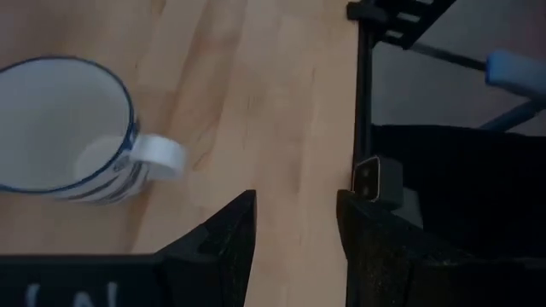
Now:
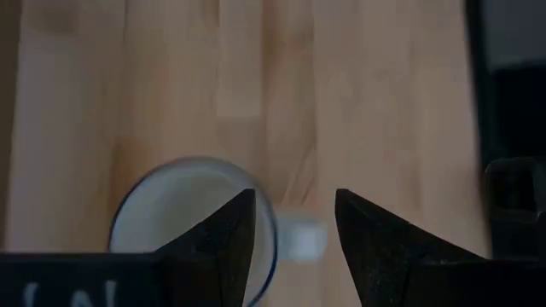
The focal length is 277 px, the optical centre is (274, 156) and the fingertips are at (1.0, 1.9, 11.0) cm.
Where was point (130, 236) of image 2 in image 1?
out of view
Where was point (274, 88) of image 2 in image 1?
[192, 74]
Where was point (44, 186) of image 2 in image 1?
out of view
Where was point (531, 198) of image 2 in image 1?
[376, 191]
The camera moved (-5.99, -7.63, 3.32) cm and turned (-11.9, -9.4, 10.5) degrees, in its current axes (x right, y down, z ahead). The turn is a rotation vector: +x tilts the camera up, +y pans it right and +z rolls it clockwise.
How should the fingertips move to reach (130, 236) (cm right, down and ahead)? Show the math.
In image 1: out of view, so can't triangulate
Depth by eye: about 13.9 cm
Right of the camera = (x - centre x) * depth / focal length = (130 - 274) * 13.9 / 277 = -7.2 cm
Down from the camera = (y - centre y) * depth / focal length = (236 - 156) * 13.9 / 277 = 4.0 cm
From the fingertips = (right, down, depth) - fingertips = (-7.2, 4.0, 13.9) - (1.0, 1.9, 11.0) = (-8.2, 2.1, 2.9) cm
If I closed now, would that point be between the fingertips? no
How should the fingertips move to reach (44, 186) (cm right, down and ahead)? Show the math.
In image 1: out of view, so can't triangulate
Depth by eye: about 24.0 cm
Right of the camera: about -20.2 cm
Down from the camera: about 2.6 cm
From the fingertips = (right, down, depth) - fingertips = (-20.2, 2.6, 24.0) - (1.0, 1.9, 11.0) = (-21.2, 0.7, 13.0) cm
If I closed now, would that point be between the fingertips? no
